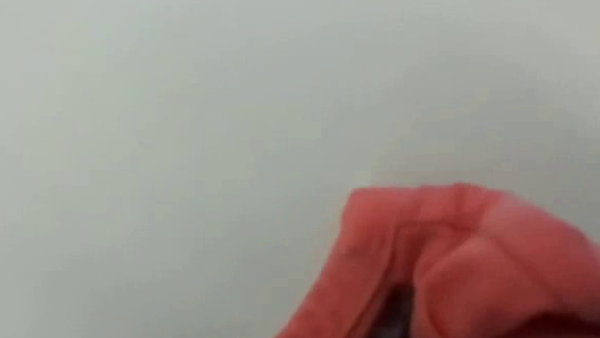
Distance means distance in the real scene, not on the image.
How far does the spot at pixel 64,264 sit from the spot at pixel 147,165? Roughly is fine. 30 millimeters
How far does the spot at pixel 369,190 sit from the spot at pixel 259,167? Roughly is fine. 24 millimeters
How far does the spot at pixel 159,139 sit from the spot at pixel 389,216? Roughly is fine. 51 millimeters
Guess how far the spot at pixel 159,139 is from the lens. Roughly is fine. 163 millimeters
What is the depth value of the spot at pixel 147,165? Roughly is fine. 164 millimeters
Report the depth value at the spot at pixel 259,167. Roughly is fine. 165 millimeters
